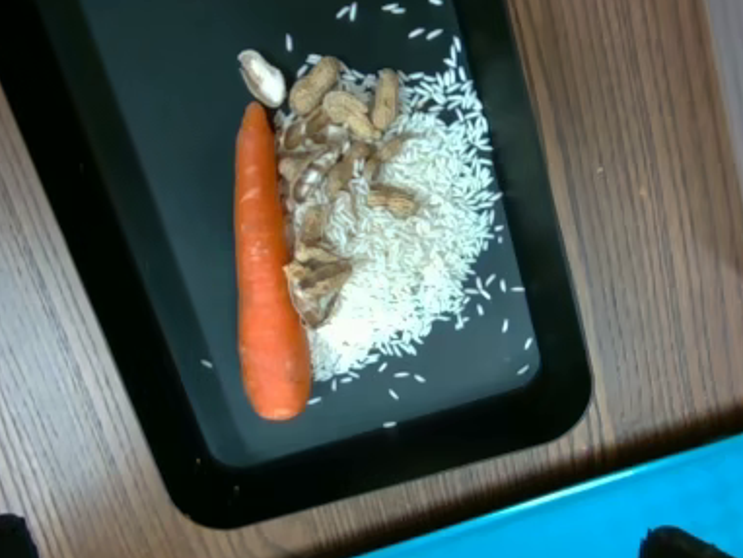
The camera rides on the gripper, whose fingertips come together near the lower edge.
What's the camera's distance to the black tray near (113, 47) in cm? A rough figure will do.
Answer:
27cm.
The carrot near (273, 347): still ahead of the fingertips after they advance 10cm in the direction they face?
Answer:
Yep.
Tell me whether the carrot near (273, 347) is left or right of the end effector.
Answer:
I'm going with left.
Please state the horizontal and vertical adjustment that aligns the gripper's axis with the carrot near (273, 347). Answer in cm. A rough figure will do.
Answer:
It's 3cm left and 5cm down.
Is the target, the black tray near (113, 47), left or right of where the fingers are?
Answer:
From what I can see, left.
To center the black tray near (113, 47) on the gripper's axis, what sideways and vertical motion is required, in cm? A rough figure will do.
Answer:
Move the gripper 10cm left and 6cm up.
